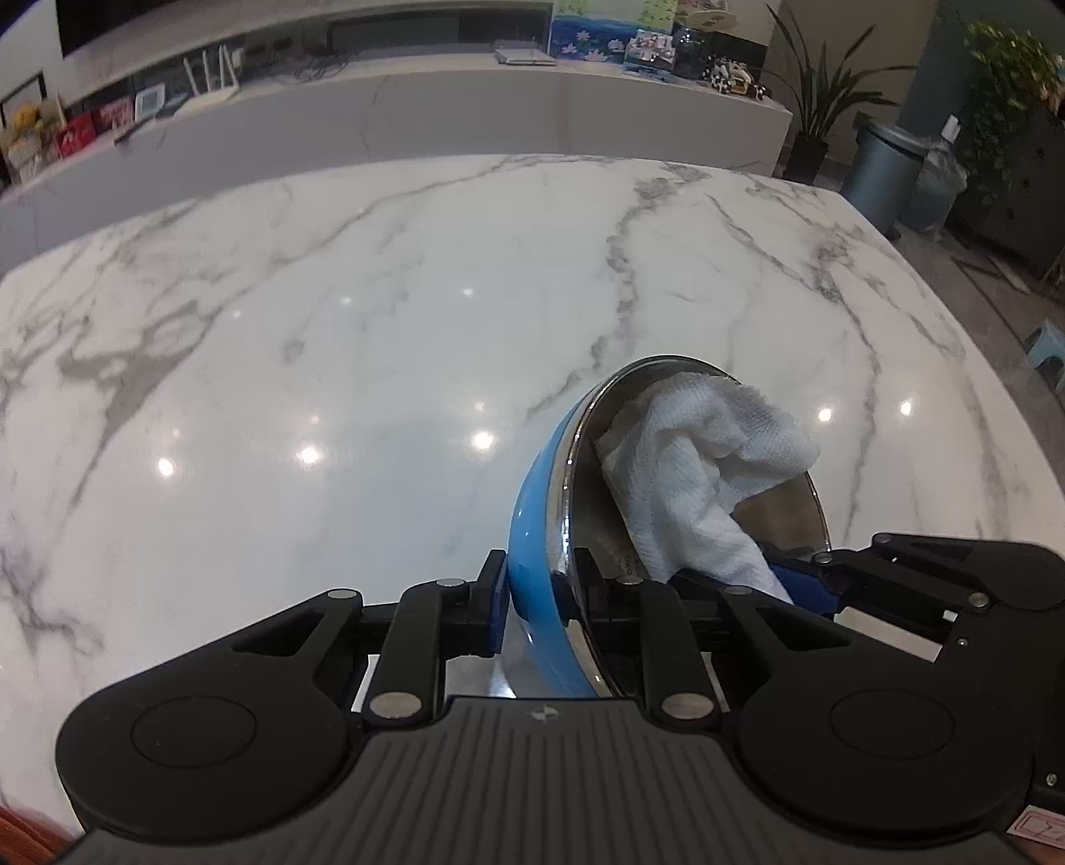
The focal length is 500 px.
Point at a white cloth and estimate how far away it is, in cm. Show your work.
Position in the image: (697, 446)
Endpoints: (683, 567), (721, 376)
Span in the image = sqrt((721 - 683)**2 + (567 - 376)**2) = 195 px
Real span ~ 6.7 cm
Depth = focal length * real span / span in the image = 500 * 6.7 / 195 = 17.2 cm
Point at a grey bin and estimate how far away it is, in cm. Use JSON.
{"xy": [889, 160], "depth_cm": 116.1}
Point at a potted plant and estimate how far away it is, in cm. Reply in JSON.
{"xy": [823, 97], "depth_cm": 116.9}
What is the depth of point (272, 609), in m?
0.187
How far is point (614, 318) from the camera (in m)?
0.310
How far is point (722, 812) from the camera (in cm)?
4.0
